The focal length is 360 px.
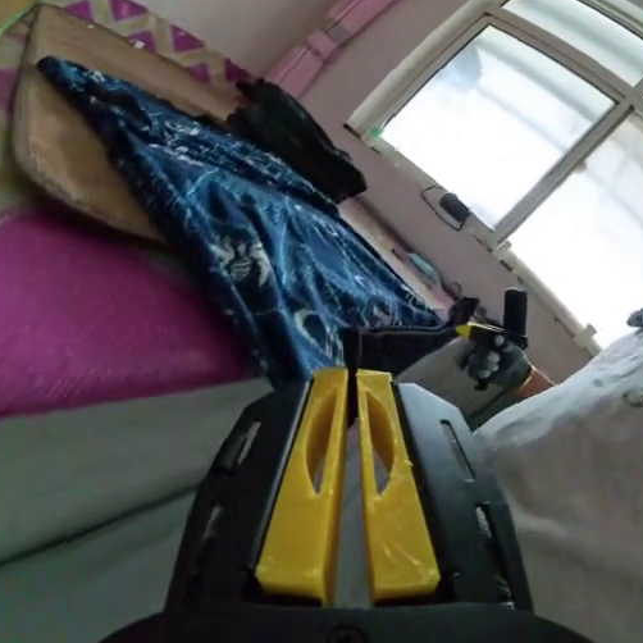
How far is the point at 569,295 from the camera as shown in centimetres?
182.7

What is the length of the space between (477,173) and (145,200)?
2.347 metres

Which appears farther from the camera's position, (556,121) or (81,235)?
(556,121)

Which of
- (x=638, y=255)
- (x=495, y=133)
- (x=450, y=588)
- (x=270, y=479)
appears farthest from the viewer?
(x=495, y=133)

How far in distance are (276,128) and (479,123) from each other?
5.778 ft

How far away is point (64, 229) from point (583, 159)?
2.588 m

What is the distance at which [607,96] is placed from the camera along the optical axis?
5.579 ft

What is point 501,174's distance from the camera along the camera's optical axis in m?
2.073

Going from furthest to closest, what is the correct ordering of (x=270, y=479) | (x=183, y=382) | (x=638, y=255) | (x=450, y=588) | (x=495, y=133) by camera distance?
(x=495, y=133) > (x=638, y=255) > (x=183, y=382) > (x=270, y=479) > (x=450, y=588)

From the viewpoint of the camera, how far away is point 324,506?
0.072 m

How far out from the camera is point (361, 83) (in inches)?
93.87

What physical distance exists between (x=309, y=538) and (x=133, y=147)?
433mm

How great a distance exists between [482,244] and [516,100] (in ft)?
3.753

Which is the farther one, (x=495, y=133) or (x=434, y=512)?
(x=495, y=133)

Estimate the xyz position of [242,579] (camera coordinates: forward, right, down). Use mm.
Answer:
(57, -16, 48)

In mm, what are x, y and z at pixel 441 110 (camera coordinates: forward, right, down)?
(2280, 812, -1532)

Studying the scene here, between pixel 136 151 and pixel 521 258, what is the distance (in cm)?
214.9

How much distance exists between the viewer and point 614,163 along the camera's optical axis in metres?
1.705

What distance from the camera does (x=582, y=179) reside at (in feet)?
5.922

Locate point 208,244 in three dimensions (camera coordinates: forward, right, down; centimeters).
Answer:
(29.1, -9.4, -6.5)

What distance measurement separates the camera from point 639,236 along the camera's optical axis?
5.375 ft

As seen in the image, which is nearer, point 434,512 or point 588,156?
point 434,512

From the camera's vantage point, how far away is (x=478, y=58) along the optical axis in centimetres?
214.5
